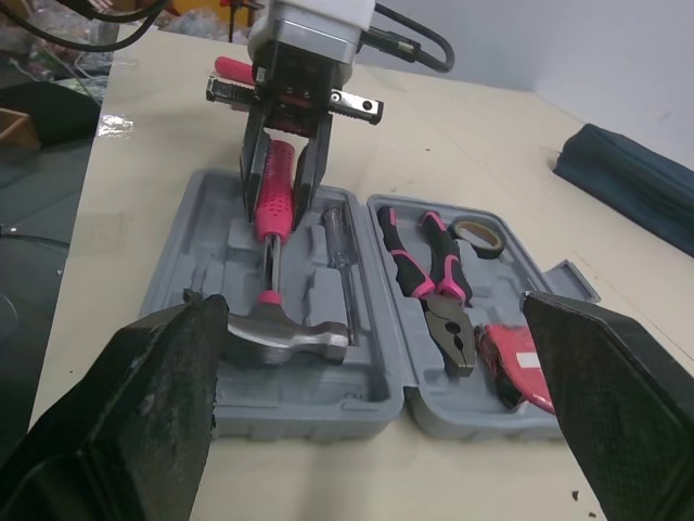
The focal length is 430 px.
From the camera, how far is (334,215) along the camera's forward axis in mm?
309

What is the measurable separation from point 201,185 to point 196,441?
0.792 ft

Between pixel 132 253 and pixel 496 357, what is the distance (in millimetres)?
216

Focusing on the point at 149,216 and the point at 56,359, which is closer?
the point at 56,359

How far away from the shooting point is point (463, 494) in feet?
0.601

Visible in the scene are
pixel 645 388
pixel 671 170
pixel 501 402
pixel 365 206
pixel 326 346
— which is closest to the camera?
pixel 645 388

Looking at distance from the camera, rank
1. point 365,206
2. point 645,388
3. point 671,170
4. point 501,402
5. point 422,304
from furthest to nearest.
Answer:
point 671,170 → point 365,206 → point 422,304 → point 501,402 → point 645,388

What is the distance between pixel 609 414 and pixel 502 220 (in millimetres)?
300

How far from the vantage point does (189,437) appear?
0.241 ft

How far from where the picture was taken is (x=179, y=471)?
6.8 cm

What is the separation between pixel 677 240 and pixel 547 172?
16.2 centimetres

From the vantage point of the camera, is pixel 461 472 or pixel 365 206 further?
pixel 365 206

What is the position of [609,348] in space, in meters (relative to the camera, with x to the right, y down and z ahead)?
(0.043, 0.014, 0.068)

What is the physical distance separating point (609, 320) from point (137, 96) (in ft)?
1.557

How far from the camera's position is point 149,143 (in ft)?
1.177

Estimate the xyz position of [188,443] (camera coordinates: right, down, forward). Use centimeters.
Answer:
(-2.7, 3.2, 7.3)

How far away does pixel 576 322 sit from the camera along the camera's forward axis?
0.078 meters

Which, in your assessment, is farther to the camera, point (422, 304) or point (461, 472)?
point (422, 304)

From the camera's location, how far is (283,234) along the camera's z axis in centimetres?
23.9

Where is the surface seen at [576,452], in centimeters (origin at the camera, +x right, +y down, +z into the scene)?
(4.3, 3.6, 7.8)

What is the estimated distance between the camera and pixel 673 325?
329 mm

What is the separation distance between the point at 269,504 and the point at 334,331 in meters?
0.071

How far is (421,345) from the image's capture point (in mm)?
223
